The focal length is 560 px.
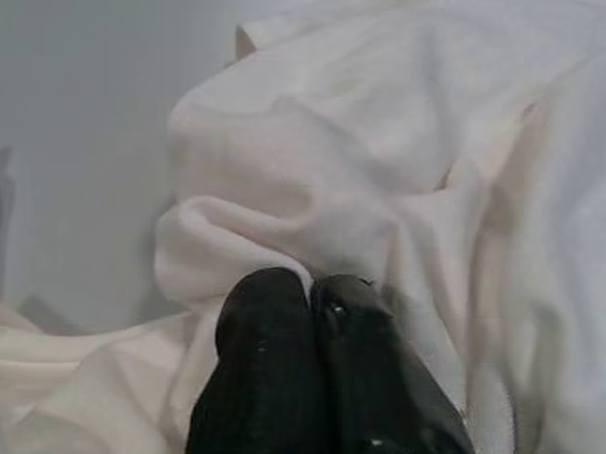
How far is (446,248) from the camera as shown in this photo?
4.23 inches

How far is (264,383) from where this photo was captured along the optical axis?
0.208 feet

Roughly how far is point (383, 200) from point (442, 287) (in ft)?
0.066

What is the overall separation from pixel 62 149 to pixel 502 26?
0.187m

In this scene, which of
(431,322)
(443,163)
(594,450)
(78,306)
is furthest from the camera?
(78,306)

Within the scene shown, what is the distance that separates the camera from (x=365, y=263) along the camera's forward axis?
0.102 metres

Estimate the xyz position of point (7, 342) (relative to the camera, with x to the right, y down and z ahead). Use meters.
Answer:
(-0.100, 0.039, 0.179)

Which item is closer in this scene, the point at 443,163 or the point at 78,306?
the point at 443,163

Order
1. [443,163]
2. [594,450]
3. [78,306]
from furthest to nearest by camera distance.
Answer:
[78,306], [443,163], [594,450]

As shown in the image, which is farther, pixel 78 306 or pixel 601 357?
pixel 78 306

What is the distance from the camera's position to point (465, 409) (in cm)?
9.5

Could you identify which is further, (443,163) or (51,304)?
(51,304)

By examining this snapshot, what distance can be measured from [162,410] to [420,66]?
0.102 metres

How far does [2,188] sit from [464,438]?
24.3 cm

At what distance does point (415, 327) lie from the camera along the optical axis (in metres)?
0.098

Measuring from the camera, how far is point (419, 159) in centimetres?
12.5

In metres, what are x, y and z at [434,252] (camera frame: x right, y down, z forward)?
(0.024, 0.005, 0.107)

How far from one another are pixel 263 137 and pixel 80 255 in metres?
0.134

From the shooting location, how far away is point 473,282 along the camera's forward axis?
10.7 cm

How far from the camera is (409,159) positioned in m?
0.124

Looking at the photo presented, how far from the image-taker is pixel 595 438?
8.0 centimetres

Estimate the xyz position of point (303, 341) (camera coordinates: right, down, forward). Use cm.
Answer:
(0.0, 1.5, 7.3)

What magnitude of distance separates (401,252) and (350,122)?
36 mm
